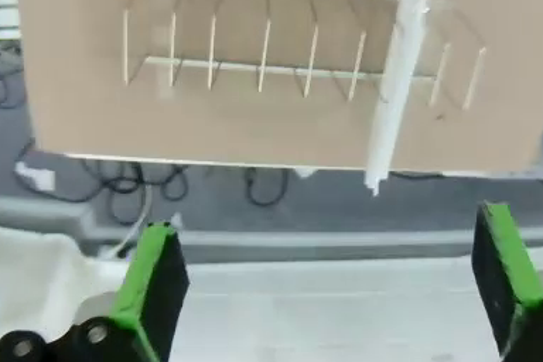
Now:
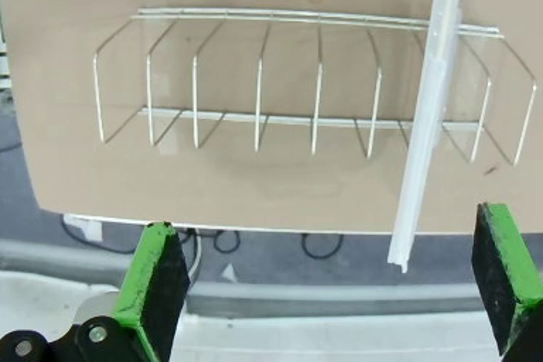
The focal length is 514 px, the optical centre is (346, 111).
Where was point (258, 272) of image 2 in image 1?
[204, 219]
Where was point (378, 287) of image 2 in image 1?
[320, 234]
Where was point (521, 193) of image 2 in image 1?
[466, 136]
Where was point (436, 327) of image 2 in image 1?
[374, 273]
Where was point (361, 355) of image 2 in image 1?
[304, 299]
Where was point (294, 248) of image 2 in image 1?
[239, 196]
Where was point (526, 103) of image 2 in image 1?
[474, 62]
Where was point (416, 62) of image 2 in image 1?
[386, 24]
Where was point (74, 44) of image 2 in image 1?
out of view
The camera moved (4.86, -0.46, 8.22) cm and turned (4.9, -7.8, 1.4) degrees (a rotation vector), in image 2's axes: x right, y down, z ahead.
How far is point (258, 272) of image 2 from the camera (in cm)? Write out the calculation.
Match in image 1: (204, 219)
Lens distortion: too large to triangulate
Depth ~ 166.0 cm
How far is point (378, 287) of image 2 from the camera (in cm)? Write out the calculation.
Match in image 1: (320, 234)
Lens distortion: too large to triangulate
Depth ~ 169.0 cm
